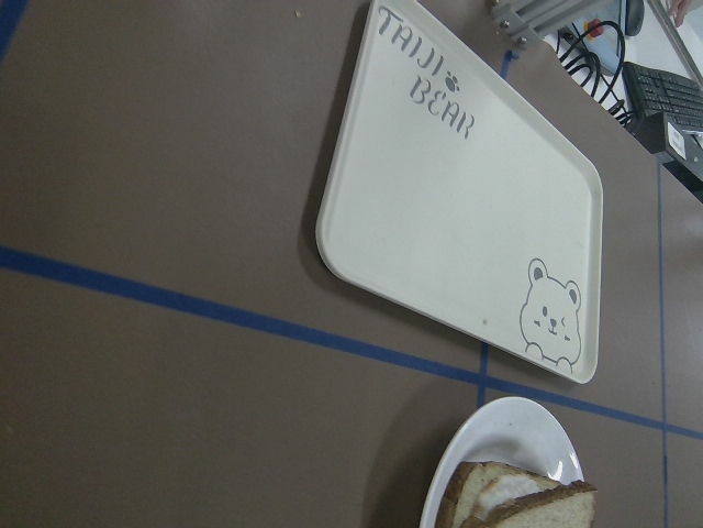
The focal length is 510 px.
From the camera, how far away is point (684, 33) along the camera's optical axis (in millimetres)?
1299

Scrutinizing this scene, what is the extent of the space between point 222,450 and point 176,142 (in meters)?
0.18

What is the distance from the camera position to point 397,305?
15.50 inches

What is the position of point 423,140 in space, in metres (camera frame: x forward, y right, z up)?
(0.439, 0.062, 0.108)

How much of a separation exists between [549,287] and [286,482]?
13.69 inches

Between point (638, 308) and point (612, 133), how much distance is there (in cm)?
23.7

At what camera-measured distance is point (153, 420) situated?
271 mm

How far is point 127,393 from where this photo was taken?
0.869 ft

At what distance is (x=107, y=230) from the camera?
0.27 metres

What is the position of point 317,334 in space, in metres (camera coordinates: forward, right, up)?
(0.344, -0.023, -0.046)

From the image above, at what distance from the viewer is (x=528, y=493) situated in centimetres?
40.8

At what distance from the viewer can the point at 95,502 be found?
0.25m

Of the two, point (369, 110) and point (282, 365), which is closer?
point (282, 365)

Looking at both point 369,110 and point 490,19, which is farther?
point 490,19

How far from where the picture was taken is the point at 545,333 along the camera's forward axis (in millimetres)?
515

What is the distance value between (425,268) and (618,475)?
372 millimetres

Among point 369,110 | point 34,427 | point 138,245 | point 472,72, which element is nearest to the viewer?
point 34,427

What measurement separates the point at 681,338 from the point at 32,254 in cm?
81.7

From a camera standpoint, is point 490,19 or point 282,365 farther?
point 490,19

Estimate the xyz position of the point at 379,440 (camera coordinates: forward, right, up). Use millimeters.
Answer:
(364, 20, -124)

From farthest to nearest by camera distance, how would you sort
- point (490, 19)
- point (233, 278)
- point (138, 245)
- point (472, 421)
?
point (490, 19), point (472, 421), point (233, 278), point (138, 245)

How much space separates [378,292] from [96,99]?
214mm

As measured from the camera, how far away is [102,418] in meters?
0.26
